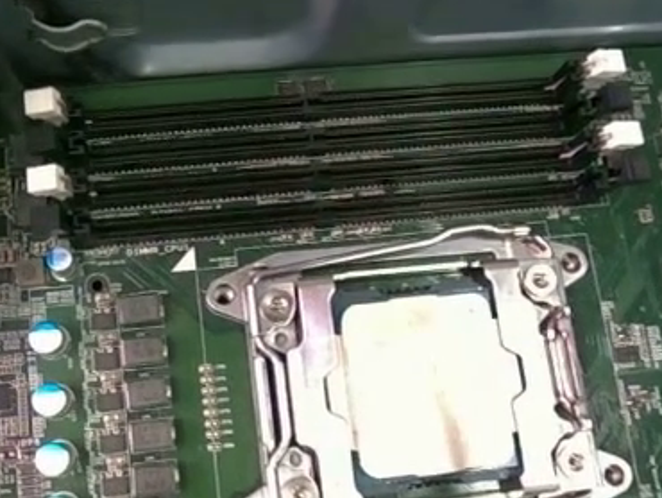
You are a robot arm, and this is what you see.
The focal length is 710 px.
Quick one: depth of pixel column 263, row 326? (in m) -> about 0.179 meters
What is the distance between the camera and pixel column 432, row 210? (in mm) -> about 199 millimeters
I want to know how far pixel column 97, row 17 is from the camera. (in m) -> about 0.173 meters
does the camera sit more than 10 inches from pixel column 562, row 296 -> no
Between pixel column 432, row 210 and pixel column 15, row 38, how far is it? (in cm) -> about 11.7 centimeters
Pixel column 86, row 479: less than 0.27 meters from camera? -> yes
